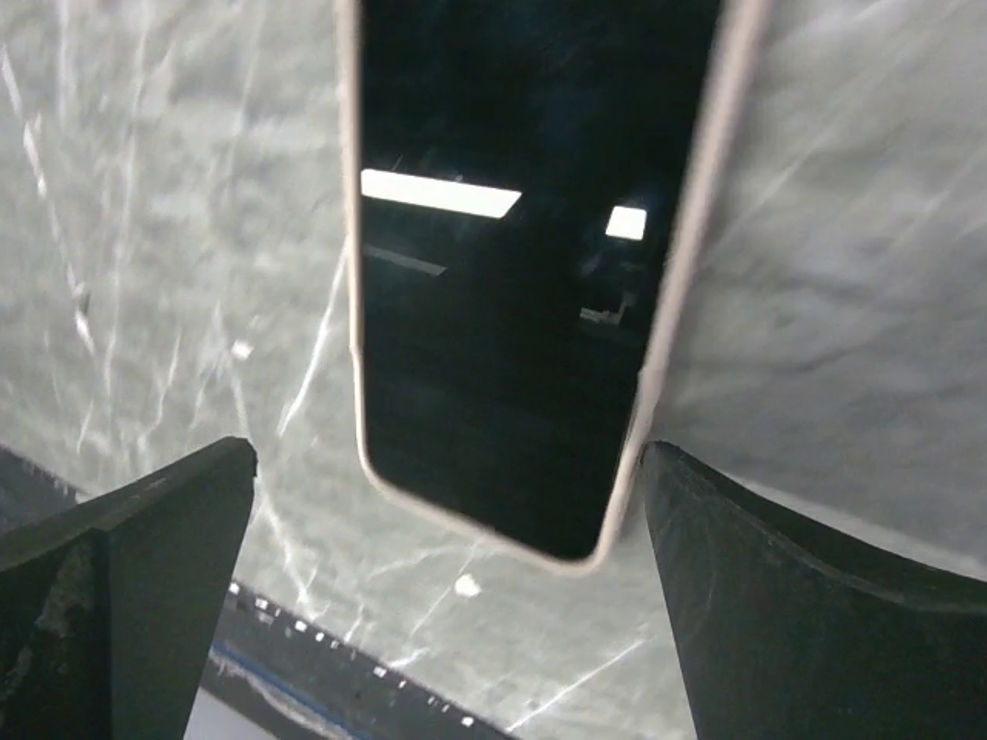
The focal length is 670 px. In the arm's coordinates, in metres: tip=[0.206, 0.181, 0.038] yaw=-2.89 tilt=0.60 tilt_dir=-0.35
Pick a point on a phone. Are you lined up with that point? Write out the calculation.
Phone: pixel (537, 127)
Going straight down, the gripper lands at: (496, 396)
Offset right in the image: about 0.007 m
Offset up in the image: about 0.065 m
Image right, in the arm's axes = (cos(yaw), sin(yaw)) = (cos(-2.89), sin(-2.89)) = (-0.969, -0.249)
Image up, in the arm's axes = (-sin(yaw), cos(yaw)) = (0.249, -0.969)
Move = offset right * image right + offset up * image up = 0.007 * (-0.969, -0.249) + 0.065 * (0.249, -0.969) = (0.009, -0.065) m
New position = tip + move = (0.206, 0.181) + (0.009, -0.065) = (0.215, 0.116) m
Distance to move = sqrt(0.009^2 + (-0.065)^2) = 0.066 m
Lined up (within 0.02 m)? 0.066 >= 0.02, so no
